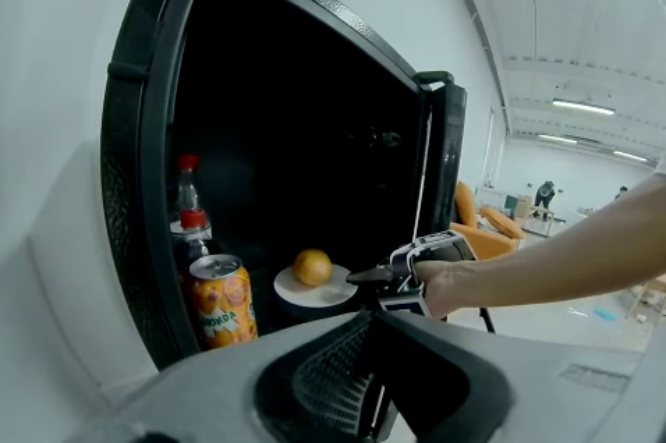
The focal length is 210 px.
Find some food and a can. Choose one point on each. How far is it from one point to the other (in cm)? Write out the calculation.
Food: pixel (312, 268), depth ~ 35.6 cm
Can: pixel (219, 290), depth ~ 16.6 cm
Gap across the image ~ 5.3 cm
Depth gap = 35.6 - 16.6 = 19.0 cm
Total distance = sqrt(gap across the image**2 + depth gap**2) = sqrt(5.3**2 + 19.0**2) = 19.7 cm
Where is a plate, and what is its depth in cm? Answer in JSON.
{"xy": [291, 290], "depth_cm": 35.0}
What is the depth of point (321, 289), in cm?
36.2
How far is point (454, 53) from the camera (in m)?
1.41
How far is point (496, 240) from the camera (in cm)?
128.8
